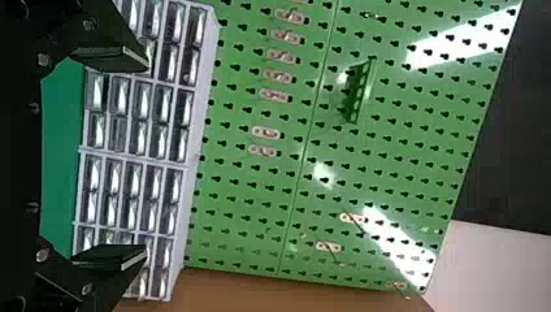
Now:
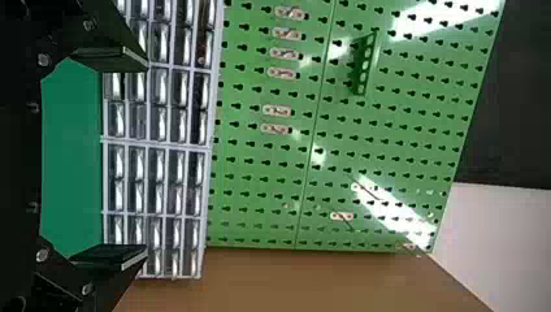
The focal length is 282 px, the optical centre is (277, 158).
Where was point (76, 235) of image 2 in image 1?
hidden
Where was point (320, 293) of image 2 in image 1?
out of view
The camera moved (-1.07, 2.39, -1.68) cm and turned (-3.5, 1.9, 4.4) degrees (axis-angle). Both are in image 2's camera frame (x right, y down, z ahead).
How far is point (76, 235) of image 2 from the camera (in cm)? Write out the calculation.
Match in image 1: hidden, so can't triangulate
Estimated depth ≈ 51.7 cm
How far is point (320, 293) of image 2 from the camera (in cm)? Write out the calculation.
Match in image 1: out of view, so can't triangulate
Estimated depth ≈ 72.5 cm
